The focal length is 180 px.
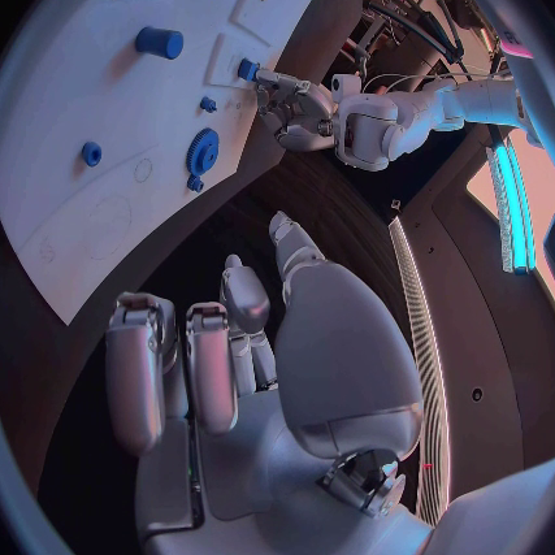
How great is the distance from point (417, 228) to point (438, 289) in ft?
3.092

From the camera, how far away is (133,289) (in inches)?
9.20

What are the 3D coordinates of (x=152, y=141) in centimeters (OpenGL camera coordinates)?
(-12.6, 11.2, -13.2)

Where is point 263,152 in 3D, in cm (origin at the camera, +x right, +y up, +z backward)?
(-4.4, 30.2, -48.2)

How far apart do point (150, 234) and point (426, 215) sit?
2.831 metres

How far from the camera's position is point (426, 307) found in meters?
1.298

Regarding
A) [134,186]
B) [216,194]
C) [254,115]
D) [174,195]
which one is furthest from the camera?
[216,194]

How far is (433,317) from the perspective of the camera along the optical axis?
1.188 metres

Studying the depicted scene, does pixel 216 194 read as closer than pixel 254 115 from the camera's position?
No

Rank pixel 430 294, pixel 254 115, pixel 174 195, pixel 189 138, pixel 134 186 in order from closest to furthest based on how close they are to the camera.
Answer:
pixel 134 186
pixel 189 138
pixel 174 195
pixel 254 115
pixel 430 294

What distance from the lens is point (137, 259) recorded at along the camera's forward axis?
0.706ft

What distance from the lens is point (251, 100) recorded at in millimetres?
247

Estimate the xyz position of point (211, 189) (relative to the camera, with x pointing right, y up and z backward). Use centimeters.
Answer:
(-13.8, 14.8, -33.5)

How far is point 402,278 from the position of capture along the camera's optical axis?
5.722ft

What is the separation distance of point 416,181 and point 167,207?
3.239 meters

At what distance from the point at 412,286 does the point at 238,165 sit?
6.449 feet

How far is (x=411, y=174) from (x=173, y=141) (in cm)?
315.5

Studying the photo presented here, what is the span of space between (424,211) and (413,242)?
504 mm

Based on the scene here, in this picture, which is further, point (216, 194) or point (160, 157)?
point (216, 194)

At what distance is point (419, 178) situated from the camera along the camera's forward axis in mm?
2087

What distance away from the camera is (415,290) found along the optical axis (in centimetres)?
150.4

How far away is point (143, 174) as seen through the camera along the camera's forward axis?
14.7cm
